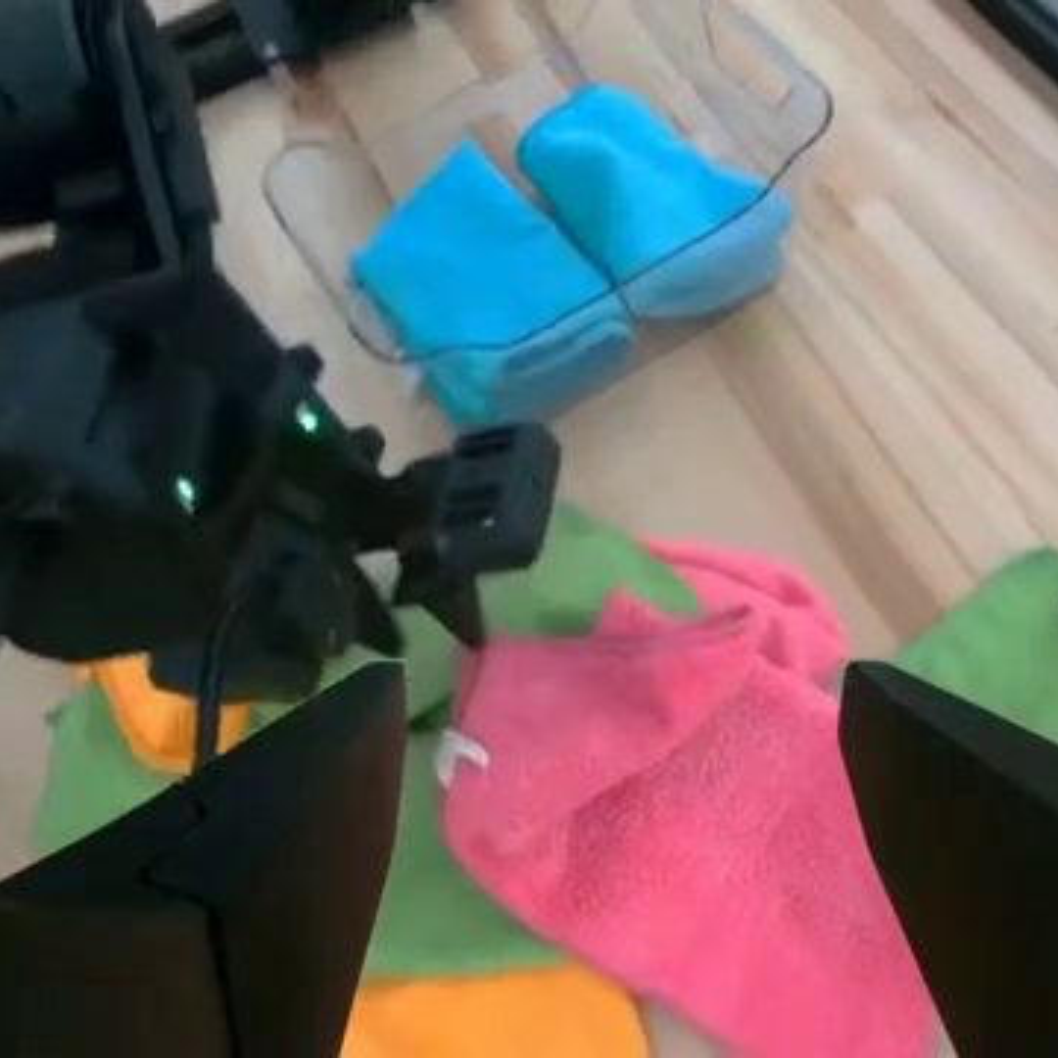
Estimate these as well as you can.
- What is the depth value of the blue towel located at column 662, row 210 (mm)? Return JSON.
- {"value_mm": 497}
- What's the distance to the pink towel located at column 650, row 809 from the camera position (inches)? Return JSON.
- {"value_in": 15.6}
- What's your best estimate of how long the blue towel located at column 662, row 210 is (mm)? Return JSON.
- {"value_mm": 165}
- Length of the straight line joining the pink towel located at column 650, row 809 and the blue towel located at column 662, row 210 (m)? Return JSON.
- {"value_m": 0.302}
